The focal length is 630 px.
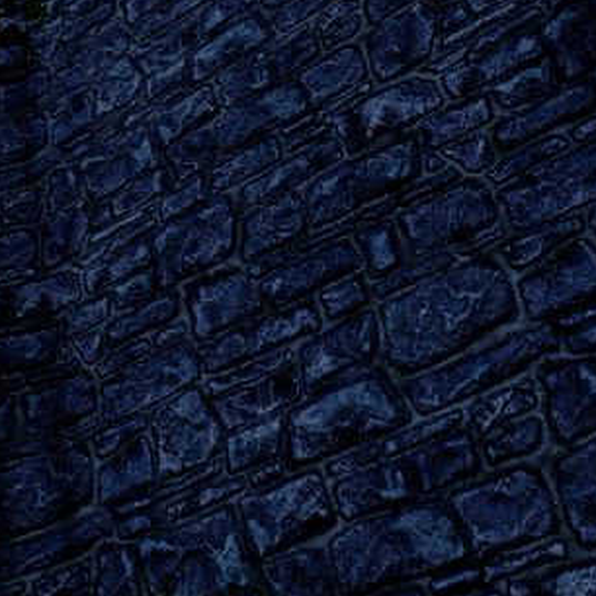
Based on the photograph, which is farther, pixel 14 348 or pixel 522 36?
pixel 14 348

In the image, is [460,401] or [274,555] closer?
[460,401]

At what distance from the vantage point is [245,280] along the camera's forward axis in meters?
4.90

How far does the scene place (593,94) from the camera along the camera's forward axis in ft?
13.0

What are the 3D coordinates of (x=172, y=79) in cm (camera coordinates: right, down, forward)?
(-114, -206, 587)

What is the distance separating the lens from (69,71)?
663 cm

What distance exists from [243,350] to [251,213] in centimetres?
111

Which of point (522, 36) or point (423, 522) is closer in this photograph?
point (423, 522)

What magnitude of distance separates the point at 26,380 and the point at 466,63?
4.42m

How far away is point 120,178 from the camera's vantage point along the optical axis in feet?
19.2

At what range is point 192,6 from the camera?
237 inches

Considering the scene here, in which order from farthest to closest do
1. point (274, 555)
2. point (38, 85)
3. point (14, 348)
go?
point (38, 85), point (14, 348), point (274, 555)

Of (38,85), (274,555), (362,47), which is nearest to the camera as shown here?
(274,555)

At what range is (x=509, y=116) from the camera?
4195mm

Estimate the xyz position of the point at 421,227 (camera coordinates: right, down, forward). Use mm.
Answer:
(878, -501, 4305)

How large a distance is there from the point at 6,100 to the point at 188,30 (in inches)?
89.5

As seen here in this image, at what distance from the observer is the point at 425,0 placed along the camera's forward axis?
188 inches

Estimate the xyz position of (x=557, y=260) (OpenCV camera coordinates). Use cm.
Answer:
(165, -24, 380)

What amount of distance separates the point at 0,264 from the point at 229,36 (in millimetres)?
2978

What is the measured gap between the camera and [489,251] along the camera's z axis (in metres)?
4.03

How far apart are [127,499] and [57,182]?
3130 millimetres

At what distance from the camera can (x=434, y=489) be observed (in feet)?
12.6

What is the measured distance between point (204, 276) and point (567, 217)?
2786 millimetres
